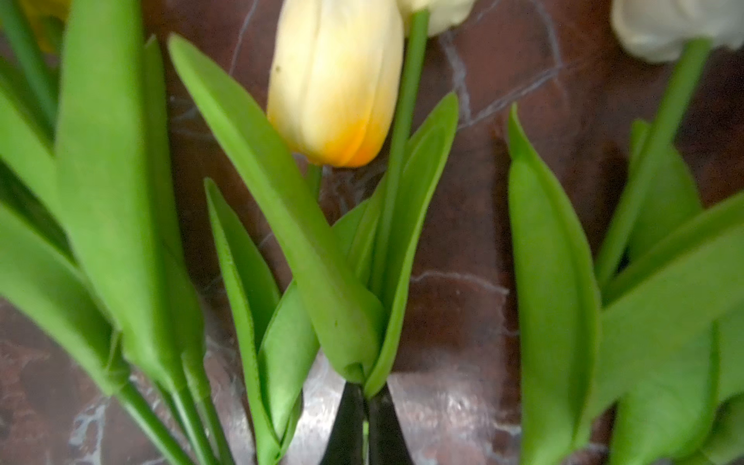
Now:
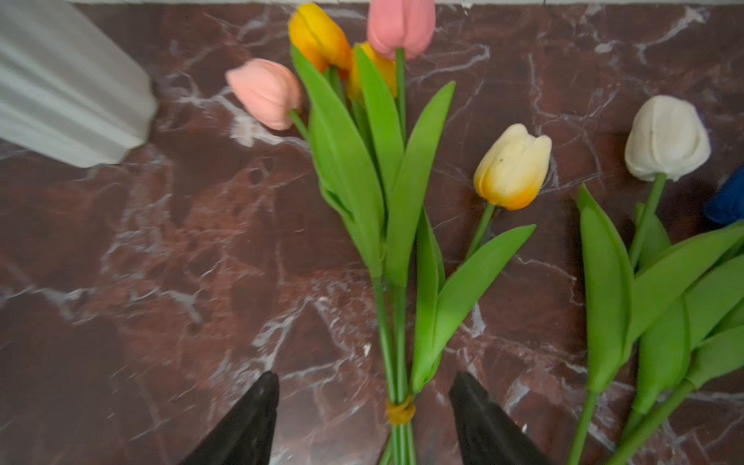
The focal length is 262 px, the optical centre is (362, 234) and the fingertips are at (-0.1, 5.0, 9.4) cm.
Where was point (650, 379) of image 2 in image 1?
[632, 451]
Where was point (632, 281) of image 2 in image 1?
[598, 313]
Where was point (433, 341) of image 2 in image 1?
[270, 425]
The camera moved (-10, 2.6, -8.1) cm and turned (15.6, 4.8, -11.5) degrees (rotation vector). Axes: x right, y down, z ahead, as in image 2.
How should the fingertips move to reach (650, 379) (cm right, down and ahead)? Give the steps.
Match in image 1: (632, 451)
Lens distortion: small
Without the rotation = (632, 451) rotated by (-15.6, -4.8, 11.5) degrees = (609, 651)
Disparity in y = 651 - 379 = 272 px
Pixels from centre = 651 - 234 = 417 px
Depth = (focal length * move down - pixels from centre * move ahead) / disparity = (262 * 2.6 - 417 * (-8.1)) / 272 = (681.2 - (-3377.7)) / 272 = 4058.9 / 272 = 14.9 cm
Right of the camera: about 16.5 cm
Down from the camera: about 7.7 cm
From the fingertips = (right, down, depth) - fingertips = (16.5, 7.7, 14.9) - (-0.1, 5.0, 9.4) = (16.6, 2.7, 5.5) cm
Would closing now pinch that exact spot? no
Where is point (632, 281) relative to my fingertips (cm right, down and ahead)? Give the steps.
Match in image 1: (598, 313)
Lens distortion: small
Without the rotation = (598, 313) rotated by (-15.6, -4.8, 11.5) degrees = (564, 441)
Disparity in y = 441 - 281 = 160 px
Pixels from centre = 441 - 234 = 207 px
Depth = (focal length * move down - pixels from centre * move ahead) / disparity = (262 * 2.6 - 207 * (-8.1)) / 160 = (681.2 - (-1676.7)) / 160 = 2357.9 / 160 = 14.7 cm
Right of the camera: about 15.3 cm
Down from the camera: about 2.5 cm
From the fingertips = (right, down, depth) - fingertips = (15.3, 2.5, 14.7) - (-0.1, 5.0, 9.4) = (15.4, -2.5, 5.3) cm
Would closing now pinch that exact spot? no
